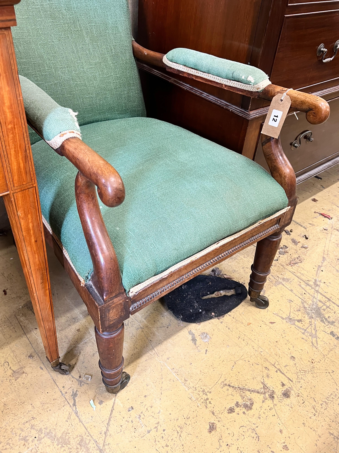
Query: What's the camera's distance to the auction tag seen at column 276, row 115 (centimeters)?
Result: 108.7 cm
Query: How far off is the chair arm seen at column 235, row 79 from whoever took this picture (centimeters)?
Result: 111.3 cm
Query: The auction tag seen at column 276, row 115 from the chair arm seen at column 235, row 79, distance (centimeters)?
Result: 12.4 cm
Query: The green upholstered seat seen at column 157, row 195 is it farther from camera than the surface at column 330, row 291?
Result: no
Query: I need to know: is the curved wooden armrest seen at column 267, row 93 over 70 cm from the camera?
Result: yes
